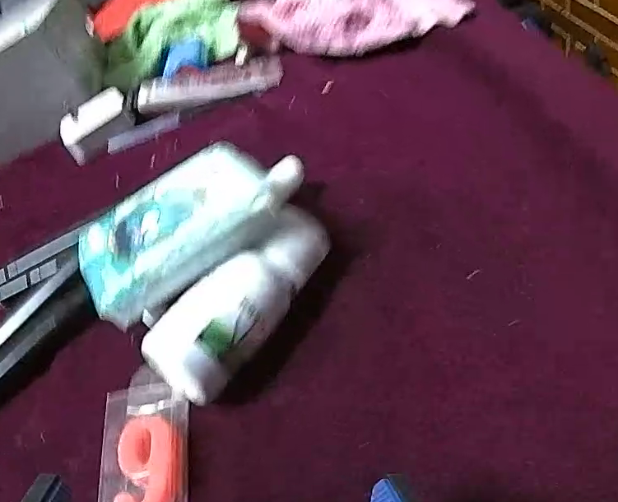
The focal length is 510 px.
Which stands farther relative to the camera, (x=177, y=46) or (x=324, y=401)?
(x=177, y=46)

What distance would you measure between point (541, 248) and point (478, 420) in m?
0.082

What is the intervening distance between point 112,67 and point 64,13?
72mm

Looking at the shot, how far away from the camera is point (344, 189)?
0.810 feet

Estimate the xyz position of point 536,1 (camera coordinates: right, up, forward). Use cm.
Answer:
(50.9, 56.0, 93.3)

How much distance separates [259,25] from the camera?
1.108 ft

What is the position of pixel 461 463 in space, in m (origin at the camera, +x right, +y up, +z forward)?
(0.051, -0.064, 0.147)

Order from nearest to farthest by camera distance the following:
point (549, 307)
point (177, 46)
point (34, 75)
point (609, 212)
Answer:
point (549, 307) < point (609, 212) < point (34, 75) < point (177, 46)

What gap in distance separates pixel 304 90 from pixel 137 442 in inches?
9.44

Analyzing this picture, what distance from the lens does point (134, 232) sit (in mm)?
190

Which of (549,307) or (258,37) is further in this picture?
(258,37)

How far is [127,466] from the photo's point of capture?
0.529 feet

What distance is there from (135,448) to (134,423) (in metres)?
0.011

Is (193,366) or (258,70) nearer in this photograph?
(193,366)

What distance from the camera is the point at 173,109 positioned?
34.3cm

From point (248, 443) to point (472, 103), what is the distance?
0.717 feet

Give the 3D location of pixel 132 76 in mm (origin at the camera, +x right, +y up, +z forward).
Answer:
(-143, 156, 402)

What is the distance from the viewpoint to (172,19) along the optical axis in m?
0.438

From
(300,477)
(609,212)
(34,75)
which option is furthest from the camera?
(34,75)

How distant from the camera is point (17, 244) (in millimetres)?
296

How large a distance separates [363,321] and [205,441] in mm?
75

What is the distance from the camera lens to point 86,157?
337 millimetres

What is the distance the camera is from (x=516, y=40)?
303mm
